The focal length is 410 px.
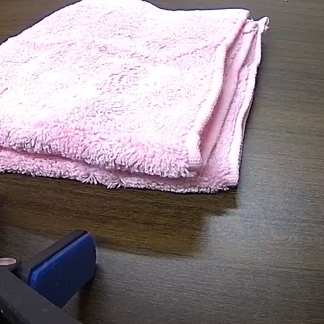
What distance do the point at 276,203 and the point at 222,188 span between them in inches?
0.92

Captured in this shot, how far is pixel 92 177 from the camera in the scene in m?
0.183

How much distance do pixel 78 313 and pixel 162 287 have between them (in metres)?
0.032

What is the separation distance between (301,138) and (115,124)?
3.58 inches

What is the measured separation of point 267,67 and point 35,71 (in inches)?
5.53

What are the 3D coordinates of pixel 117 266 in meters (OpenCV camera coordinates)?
(-0.018, 0.039, 0.153)

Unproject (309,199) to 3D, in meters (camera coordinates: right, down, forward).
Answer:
(0.062, 0.016, 0.166)

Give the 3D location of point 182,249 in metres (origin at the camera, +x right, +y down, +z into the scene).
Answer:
(0.007, 0.033, 0.155)

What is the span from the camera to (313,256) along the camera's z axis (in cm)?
14.5

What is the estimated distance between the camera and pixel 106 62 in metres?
0.218

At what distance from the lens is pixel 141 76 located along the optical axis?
210mm

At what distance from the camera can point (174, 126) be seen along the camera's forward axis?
0.572ft

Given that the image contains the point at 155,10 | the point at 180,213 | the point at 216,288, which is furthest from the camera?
the point at 155,10

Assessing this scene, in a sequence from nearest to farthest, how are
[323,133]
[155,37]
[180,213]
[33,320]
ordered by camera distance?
[33,320]
[180,213]
[323,133]
[155,37]

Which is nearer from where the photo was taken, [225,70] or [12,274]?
[12,274]

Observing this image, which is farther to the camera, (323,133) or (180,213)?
(323,133)

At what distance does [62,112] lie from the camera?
0.587 ft

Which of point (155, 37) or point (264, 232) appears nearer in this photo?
point (264, 232)

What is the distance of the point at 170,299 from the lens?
13.9cm

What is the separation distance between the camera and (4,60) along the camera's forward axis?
0.226 metres

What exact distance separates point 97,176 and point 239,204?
0.063 m

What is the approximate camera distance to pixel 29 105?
186 millimetres

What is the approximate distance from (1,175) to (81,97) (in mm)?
57
